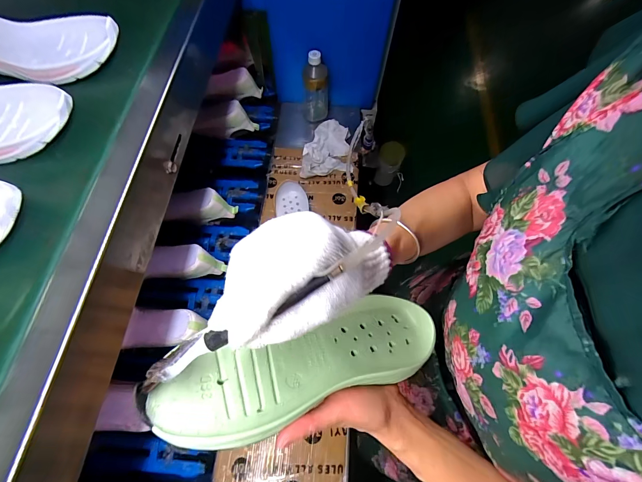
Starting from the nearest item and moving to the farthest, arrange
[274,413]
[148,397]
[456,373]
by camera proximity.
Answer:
[148,397] → [274,413] → [456,373]

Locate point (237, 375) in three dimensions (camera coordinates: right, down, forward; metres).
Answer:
(-0.070, 0.112, 0.252)

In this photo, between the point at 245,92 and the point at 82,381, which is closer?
the point at 82,381

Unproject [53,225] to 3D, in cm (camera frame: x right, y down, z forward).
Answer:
(-27.7, -1.6, 31.2)

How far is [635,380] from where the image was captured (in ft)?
0.48

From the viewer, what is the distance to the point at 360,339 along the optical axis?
30.6 centimetres

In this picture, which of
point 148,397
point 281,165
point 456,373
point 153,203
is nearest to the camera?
point 148,397

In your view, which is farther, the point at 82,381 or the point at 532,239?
the point at 82,381

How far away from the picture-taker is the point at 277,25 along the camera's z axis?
2.258 feet

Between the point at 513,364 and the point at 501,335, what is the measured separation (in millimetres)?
21

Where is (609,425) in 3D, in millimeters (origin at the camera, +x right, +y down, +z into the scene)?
(144, 92, 151)

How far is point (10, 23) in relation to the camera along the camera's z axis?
363 mm

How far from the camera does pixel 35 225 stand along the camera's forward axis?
30.9 cm

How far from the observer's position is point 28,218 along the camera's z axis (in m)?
0.31

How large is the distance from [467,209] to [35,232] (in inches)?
18.10

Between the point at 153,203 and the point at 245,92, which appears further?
the point at 245,92

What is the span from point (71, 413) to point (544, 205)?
0.77 meters

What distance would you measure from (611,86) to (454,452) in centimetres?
31.2

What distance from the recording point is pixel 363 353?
295 millimetres

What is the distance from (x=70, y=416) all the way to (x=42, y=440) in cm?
4.5

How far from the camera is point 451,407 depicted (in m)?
0.34

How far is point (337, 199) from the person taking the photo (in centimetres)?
75.0

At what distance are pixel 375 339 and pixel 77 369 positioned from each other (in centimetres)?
59.7
